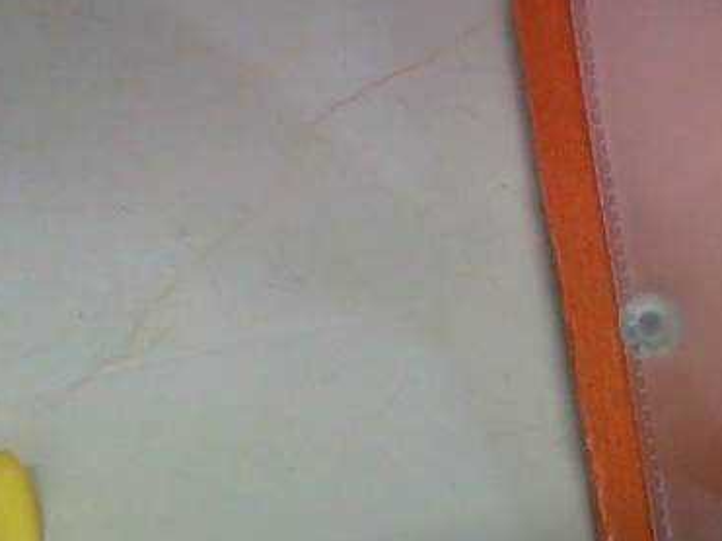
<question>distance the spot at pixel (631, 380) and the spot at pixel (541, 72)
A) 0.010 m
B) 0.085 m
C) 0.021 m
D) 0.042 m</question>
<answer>D) 0.042 m</answer>
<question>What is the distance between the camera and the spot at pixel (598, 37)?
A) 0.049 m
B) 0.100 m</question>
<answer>B) 0.100 m</answer>
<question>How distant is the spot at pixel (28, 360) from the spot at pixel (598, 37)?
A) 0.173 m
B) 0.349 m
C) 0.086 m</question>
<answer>C) 0.086 m</answer>
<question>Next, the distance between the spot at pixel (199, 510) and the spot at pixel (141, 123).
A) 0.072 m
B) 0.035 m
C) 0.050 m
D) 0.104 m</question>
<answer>C) 0.050 m</answer>
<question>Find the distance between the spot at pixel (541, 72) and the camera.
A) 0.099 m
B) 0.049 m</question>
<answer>A) 0.099 m</answer>
